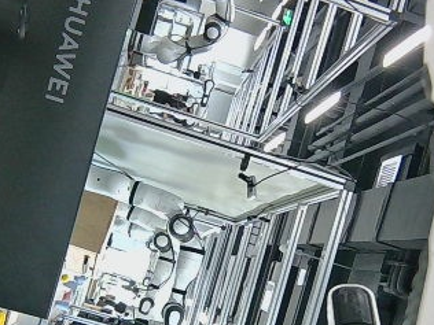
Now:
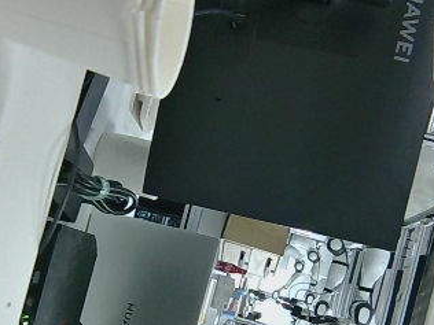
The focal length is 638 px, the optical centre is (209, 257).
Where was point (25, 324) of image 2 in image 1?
out of view
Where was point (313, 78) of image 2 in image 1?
out of view
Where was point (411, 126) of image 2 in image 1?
[65, 177]
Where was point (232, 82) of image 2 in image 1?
out of view
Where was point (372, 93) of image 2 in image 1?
[20, 137]
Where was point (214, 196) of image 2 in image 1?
out of view
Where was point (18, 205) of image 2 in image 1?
out of view
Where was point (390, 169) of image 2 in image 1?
[41, 225]
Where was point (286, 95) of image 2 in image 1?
out of view
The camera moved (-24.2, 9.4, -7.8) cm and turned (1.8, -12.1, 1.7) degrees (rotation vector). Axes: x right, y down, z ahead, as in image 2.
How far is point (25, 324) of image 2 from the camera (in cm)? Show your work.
Same point in image 1: out of view, so can't triangulate
Depth ≈ 66.8 cm
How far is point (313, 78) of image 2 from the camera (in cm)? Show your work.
Same point in image 1: out of view, so can't triangulate
Depth ≈ 74.2 cm
